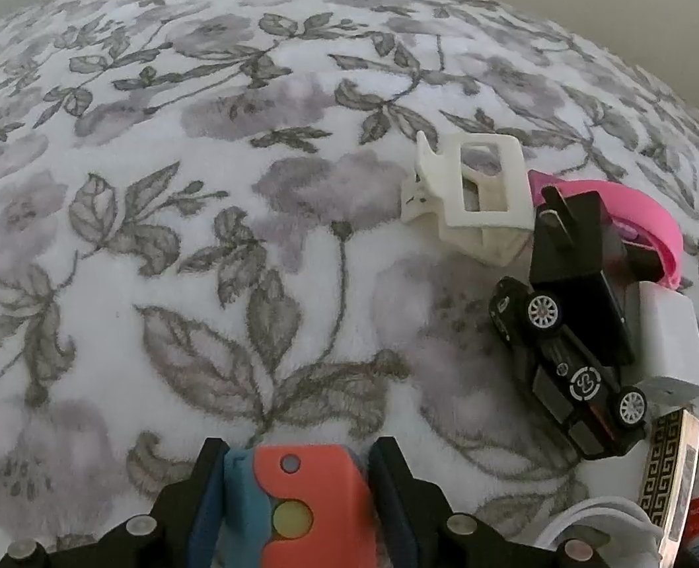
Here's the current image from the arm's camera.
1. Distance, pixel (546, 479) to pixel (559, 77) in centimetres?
The distance is about 28.3 centimetres.
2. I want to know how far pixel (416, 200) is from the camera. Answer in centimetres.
I'd estimate 16.8 centimetres.
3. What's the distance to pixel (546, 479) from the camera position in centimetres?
Estimated at 12.1 centimetres.
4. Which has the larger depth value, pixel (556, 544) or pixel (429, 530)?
That's pixel (556, 544).
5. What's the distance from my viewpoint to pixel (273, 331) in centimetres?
Approximately 13.8 centimetres.
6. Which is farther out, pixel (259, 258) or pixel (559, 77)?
Pixel (559, 77), by depth.
